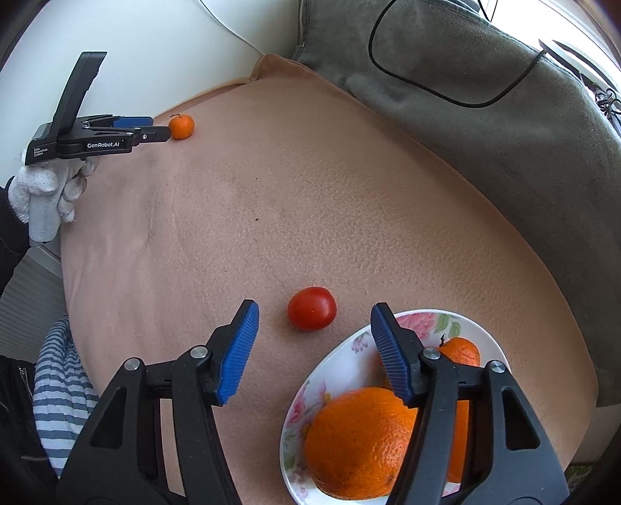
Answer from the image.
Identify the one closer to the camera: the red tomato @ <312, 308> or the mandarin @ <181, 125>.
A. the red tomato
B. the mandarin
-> A.
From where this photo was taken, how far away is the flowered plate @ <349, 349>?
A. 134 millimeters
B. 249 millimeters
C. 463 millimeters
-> A.
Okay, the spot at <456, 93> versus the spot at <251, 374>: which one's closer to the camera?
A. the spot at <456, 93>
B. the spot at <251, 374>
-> B.
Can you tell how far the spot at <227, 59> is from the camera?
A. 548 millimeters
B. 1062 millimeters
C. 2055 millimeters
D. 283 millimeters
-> D.
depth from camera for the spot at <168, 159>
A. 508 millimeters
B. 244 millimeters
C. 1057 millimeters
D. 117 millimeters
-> B.
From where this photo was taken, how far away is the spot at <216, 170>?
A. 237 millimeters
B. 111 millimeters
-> A.
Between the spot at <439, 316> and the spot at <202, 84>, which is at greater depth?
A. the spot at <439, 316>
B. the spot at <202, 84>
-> B.
